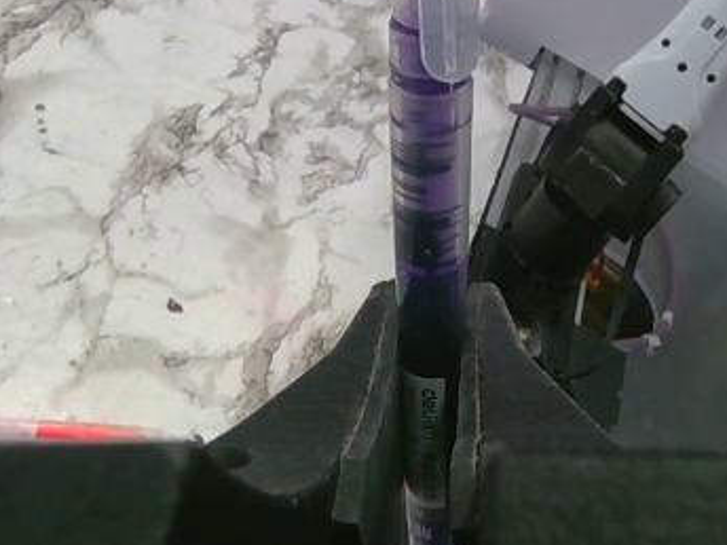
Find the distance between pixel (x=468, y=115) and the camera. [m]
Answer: 0.094
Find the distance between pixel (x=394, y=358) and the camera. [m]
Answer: 0.110
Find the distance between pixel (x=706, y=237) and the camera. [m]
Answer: 0.715
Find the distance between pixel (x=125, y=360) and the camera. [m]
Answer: 0.428
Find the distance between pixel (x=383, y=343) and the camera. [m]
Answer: 0.112
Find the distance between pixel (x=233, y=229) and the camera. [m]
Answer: 0.508
